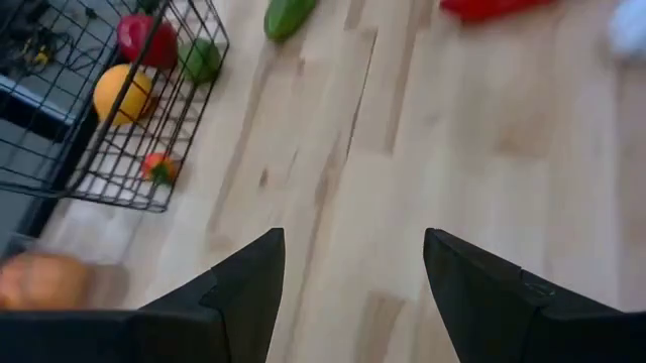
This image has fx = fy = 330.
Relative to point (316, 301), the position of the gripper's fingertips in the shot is higher.
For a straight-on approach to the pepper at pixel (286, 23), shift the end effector 5.9 centimeters to the left and 10.4 centimeters up.
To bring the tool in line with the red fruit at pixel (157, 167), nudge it left.
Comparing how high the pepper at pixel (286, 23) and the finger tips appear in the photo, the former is higher.
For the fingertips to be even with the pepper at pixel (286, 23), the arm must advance 33.7 centimeters.
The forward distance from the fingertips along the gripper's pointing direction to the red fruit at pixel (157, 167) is 24.6 centimeters.
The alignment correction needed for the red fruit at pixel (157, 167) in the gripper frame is 19.6 centimeters to the left and 5.0 centimeters down.
